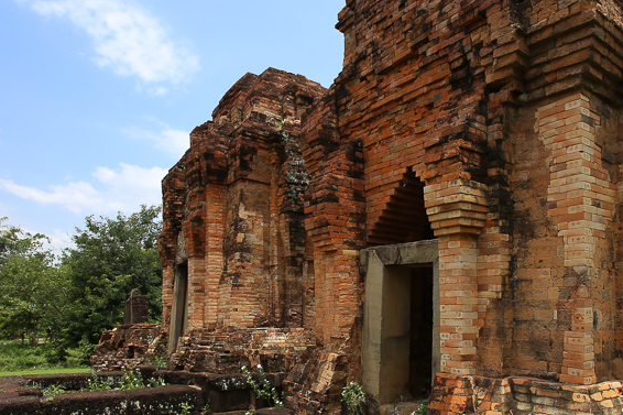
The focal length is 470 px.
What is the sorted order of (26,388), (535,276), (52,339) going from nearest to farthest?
(535,276), (26,388), (52,339)

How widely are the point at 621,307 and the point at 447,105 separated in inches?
101

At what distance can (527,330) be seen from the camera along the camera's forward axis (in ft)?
12.1

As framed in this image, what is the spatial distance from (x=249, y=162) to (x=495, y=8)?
6.58 m

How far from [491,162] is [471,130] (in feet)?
1.14

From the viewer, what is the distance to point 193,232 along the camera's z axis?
10838mm

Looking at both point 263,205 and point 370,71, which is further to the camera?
point 263,205

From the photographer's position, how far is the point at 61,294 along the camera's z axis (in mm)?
20248

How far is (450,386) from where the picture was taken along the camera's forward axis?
3882 millimetres

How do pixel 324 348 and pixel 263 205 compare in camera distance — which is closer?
pixel 324 348

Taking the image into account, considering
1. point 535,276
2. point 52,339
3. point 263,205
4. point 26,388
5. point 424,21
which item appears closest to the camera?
point 535,276

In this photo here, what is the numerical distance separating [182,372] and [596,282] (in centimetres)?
734

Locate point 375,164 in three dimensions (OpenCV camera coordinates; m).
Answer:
(0.84, -0.54, 5.96)

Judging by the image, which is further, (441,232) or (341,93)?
(341,93)

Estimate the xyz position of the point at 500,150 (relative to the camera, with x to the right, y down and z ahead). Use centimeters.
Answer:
(173, -52, 412)

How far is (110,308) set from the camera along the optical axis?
19458 mm

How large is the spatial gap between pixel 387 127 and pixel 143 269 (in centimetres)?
1807

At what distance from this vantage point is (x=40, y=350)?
22.1 metres

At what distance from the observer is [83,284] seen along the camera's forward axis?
20.1 metres

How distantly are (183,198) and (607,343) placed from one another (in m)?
11.7

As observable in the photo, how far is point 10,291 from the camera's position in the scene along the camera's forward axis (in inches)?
936

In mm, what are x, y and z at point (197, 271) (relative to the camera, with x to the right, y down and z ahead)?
(-2514, 1469, 10932)

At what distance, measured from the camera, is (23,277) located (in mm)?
23111
